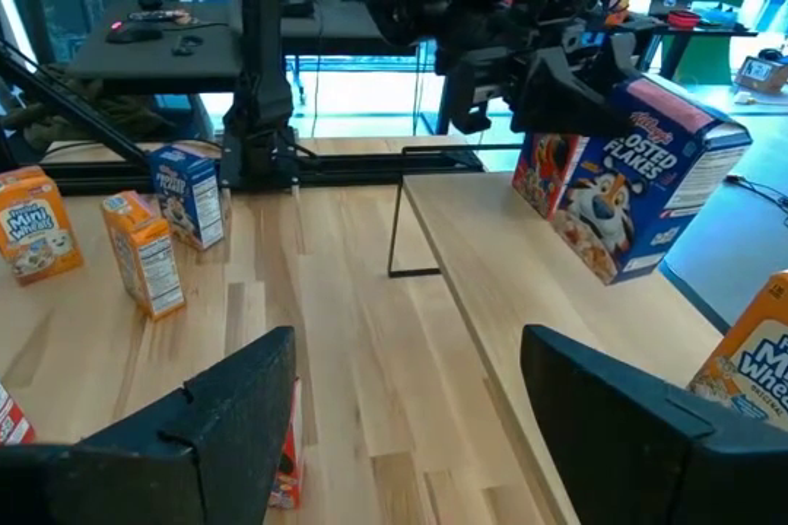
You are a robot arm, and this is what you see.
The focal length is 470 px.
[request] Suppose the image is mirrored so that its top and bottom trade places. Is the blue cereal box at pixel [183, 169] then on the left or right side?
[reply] left
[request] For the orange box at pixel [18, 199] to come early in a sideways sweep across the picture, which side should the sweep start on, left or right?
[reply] left
